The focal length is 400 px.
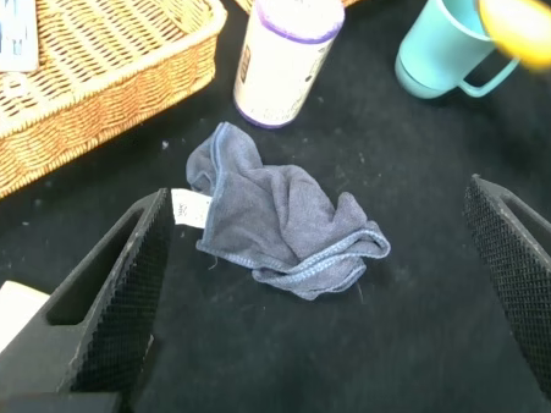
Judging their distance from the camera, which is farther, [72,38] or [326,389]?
[72,38]

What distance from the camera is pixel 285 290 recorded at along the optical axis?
0.288 metres

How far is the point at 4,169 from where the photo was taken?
10.38 inches

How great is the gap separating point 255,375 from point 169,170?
0.171 meters

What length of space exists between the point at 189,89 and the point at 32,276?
0.628 feet

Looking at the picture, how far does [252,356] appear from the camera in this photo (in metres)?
0.278

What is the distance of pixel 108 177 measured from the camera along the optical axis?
309 mm

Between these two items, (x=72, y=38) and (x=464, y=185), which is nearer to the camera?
(x=72, y=38)

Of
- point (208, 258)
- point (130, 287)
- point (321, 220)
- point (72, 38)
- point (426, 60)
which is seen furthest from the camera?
point (426, 60)

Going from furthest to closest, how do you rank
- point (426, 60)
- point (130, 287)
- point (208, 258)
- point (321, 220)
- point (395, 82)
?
point (395, 82)
point (426, 60)
point (208, 258)
point (321, 220)
point (130, 287)

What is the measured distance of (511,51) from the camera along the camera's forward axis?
0.918 feet

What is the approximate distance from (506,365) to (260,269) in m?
0.222

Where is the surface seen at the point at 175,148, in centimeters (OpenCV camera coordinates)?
(-8.3, -4.8, 33.2)

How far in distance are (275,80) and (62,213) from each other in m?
0.186

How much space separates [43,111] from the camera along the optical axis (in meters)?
0.248

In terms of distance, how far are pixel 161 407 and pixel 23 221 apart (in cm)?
16.1

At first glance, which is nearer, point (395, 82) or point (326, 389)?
point (326, 389)

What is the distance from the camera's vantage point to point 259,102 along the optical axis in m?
0.333

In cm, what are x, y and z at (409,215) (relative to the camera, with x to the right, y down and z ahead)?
(12.3, 0.8, 35.7)

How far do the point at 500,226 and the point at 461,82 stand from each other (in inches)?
13.77

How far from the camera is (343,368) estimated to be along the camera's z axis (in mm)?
287

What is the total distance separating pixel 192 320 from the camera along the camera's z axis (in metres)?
0.280

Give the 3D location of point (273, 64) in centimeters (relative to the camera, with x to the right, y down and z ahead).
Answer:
(-0.2, -10.5, 29.3)
